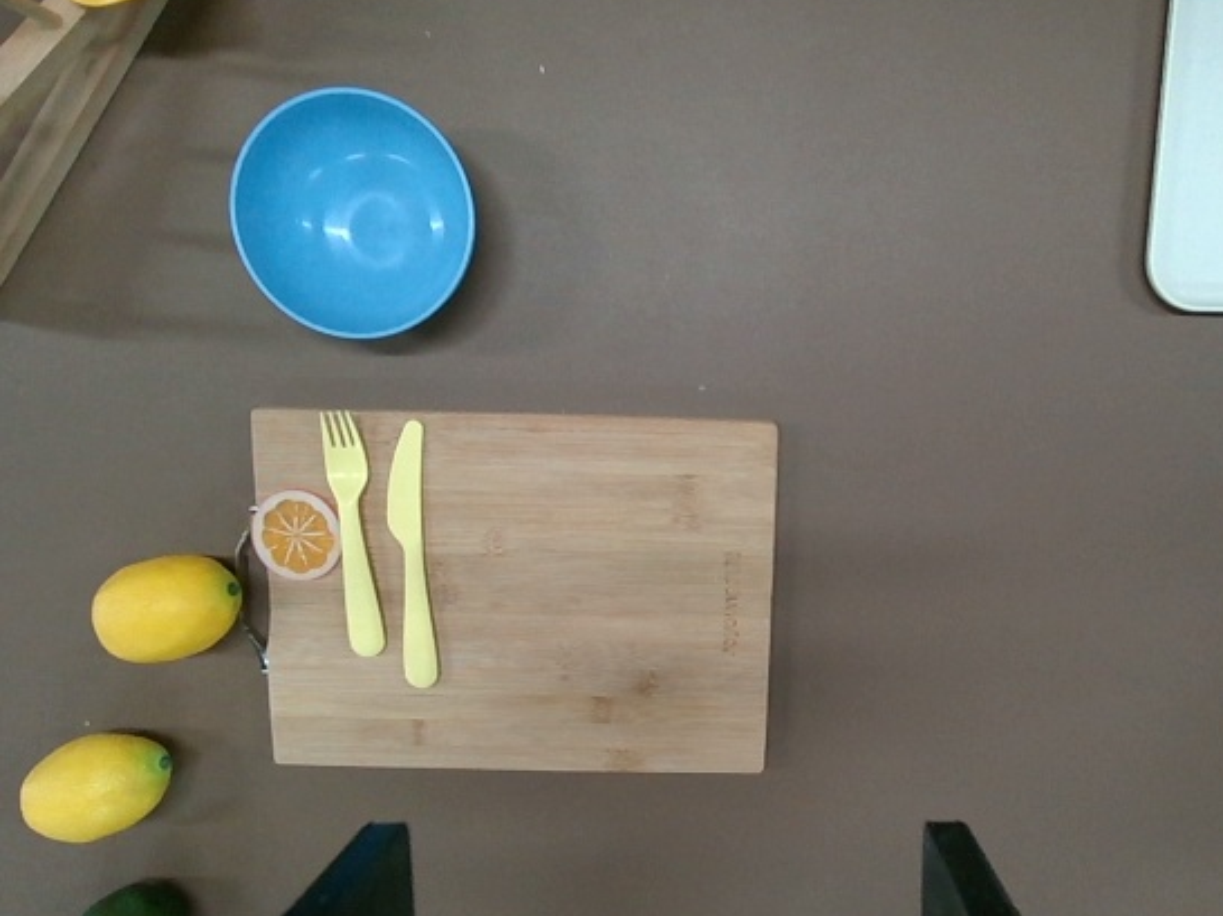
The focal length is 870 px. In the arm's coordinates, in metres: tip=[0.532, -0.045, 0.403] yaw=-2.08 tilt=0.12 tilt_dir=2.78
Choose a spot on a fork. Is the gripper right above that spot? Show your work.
Fork: at (346, 460)
Where the gripper would land: (696, 485)
Offset right in the image ≈ -0.218 m
Offset up in the image ≈ 0.021 m
Image right, in the arm's axes = (cos(yaw), sin(yaw)) = (cos(-2.08), sin(-2.08)) = (-0.487, -0.873)
Image up, in the arm's axes = (-sin(yaw), cos(yaw)) = (0.873, -0.487)
Move = offset right × image right + offset up × image up = -0.218 × (-0.487, -0.873) + 0.021 × (0.873, -0.487) = (0.124, 0.180) m
Target = tip + move = (0.532, -0.045) + (0.124, 0.180) = (0.656, 0.135) m
Distance to move = √(0.124² + 0.180²) = 0.219 m
Lined up (within 0.02 m)? 0.219 ≥ 0.02, so no
